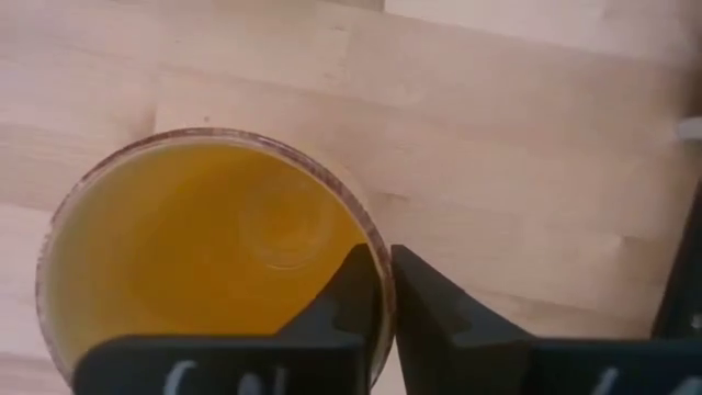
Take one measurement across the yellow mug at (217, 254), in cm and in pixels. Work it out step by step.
Real size ≈ 8.0 cm
Endpoints: (42, 254), (388, 255)
Apparent size = √((388 − 42)² + (255 − 254)²) = 346 px
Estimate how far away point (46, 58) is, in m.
0.192
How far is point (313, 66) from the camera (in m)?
0.190
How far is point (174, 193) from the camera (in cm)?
11.0
